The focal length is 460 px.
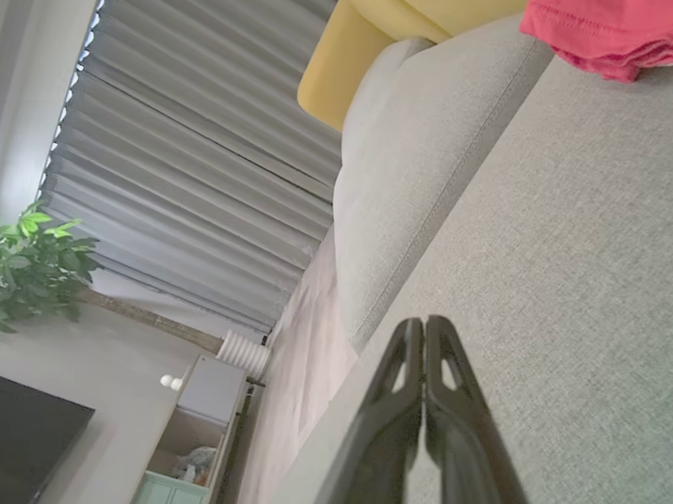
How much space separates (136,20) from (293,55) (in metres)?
1.026

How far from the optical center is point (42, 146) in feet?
12.302

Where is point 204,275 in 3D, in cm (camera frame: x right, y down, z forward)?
(-107.4, 20.3, 411.2)

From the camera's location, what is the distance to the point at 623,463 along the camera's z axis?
0.133 meters

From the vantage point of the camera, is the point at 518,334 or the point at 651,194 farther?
the point at 518,334

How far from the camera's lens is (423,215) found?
1.995 feet

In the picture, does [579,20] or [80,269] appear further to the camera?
[80,269]

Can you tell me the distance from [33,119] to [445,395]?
14.019 ft

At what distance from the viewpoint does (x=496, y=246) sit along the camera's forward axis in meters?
0.275

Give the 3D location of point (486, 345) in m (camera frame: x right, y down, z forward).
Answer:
(0.078, 0.049, 0.232)

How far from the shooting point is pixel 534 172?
0.919ft

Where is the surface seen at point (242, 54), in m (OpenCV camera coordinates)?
(-0.627, -1.362, 3.494)

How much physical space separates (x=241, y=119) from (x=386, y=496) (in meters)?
3.788

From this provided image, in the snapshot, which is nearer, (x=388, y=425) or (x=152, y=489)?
(x=388, y=425)

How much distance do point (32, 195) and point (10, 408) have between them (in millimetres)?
1887

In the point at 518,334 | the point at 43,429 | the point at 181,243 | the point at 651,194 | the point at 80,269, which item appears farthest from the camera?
the point at 181,243

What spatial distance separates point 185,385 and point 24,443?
2.621ft

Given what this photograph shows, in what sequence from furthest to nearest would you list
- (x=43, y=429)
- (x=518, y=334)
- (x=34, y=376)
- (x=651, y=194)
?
(x=34, y=376), (x=43, y=429), (x=518, y=334), (x=651, y=194)

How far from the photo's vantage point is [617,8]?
0.687 feet

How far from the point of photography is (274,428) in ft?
7.826

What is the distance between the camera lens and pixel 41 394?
2.730 metres

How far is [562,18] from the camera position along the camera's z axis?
23.4cm

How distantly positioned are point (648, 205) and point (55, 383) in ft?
10.947
